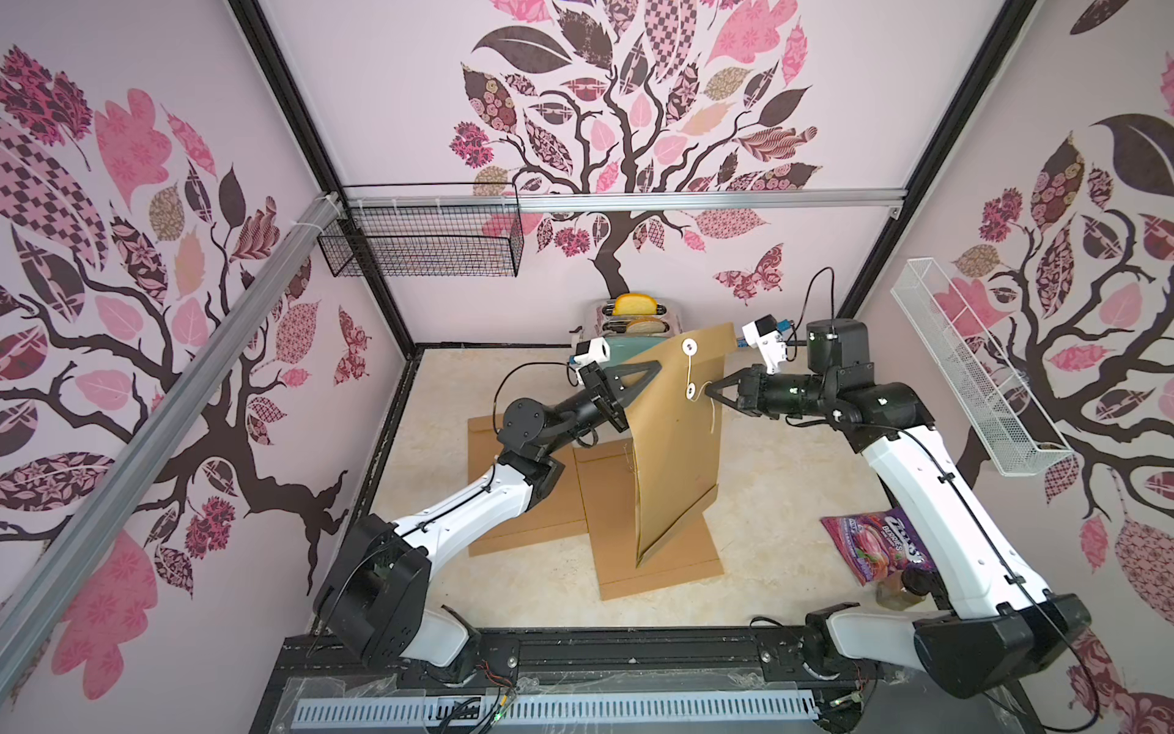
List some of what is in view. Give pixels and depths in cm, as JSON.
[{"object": "white wire basket", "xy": [994, 406], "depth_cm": 77.0}, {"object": "yellow bread slice", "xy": [633, 304], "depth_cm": 104.3}]
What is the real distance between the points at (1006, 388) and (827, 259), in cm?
47.9
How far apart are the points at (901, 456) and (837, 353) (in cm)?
13.7
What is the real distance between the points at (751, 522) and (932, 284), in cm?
58.4
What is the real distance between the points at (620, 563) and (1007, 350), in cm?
76.6
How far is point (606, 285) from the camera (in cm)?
114.2
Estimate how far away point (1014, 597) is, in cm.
39.0
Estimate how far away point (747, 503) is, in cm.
94.2
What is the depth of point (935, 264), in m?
0.883
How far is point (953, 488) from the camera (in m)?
0.440
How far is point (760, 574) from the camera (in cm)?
84.6
